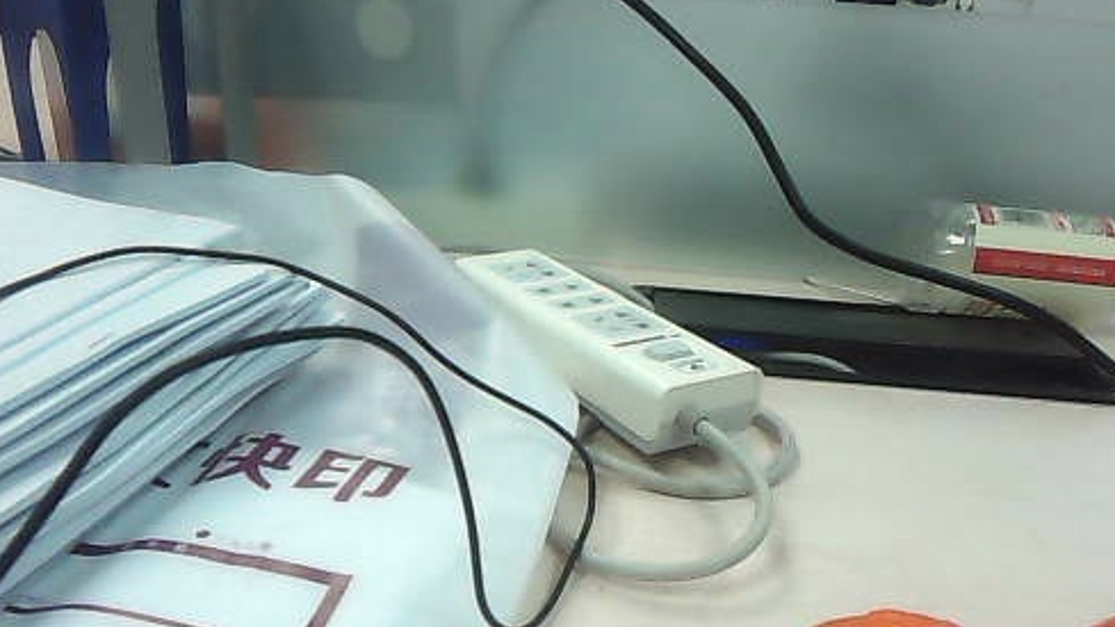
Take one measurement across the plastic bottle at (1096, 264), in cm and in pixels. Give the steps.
Physical size ≈ 5.8 cm
Opposite edges: (1091, 319), (1101, 217)
Size in the image = √((1101 - 1091)² + (319 - 217)²) = 102 px
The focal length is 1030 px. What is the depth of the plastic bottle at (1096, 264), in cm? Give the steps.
Distance = focal length × physical size / size in the image = 1030 × 5.8 / 102 = 58.6 cm
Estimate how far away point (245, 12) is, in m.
0.607
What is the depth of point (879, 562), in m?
0.404
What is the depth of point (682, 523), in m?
0.420
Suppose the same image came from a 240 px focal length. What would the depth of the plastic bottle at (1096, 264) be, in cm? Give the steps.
Distance = focal length × physical size / size in the image = 240 × 5.8 / 102 = 13.6 cm
